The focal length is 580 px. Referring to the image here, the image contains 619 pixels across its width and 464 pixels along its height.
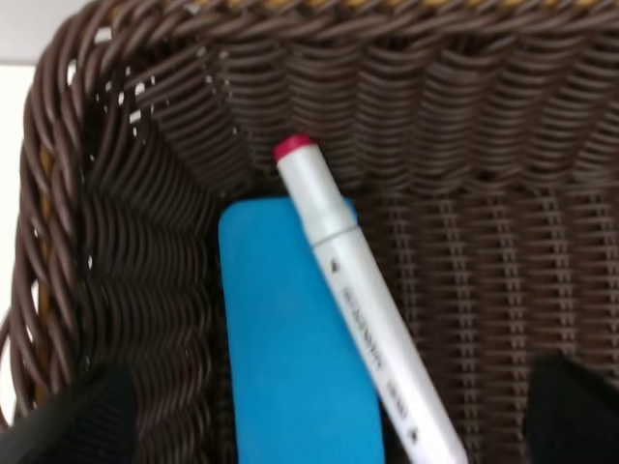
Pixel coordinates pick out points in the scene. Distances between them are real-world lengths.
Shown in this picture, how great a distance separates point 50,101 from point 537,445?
156 millimetres

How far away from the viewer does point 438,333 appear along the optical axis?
292 mm

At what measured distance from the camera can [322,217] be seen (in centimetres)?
24.1

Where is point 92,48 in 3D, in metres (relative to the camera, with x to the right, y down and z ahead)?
(-0.067, -0.056, 0.178)

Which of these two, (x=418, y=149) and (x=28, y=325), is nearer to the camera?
(x=28, y=325)

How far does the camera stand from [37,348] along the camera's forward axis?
16.7cm

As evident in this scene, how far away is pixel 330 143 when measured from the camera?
25.6 centimetres

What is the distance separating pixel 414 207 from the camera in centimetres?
29.7

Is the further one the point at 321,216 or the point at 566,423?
the point at 321,216

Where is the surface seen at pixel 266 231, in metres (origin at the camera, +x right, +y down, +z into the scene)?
(-0.022, -0.002, 0.261)

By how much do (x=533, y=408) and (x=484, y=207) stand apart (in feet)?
0.649

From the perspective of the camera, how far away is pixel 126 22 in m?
0.177

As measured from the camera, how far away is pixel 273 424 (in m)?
0.250

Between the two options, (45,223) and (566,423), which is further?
(45,223)

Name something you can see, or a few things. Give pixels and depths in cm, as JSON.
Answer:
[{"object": "white pink-tipped marker", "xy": [359, 301], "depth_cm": 23.7}, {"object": "blue eraser", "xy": [280, 358], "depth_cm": 25.5}]

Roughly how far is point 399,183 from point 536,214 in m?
0.072

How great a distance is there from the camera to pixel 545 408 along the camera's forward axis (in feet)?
0.349

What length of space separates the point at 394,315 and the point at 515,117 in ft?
0.316
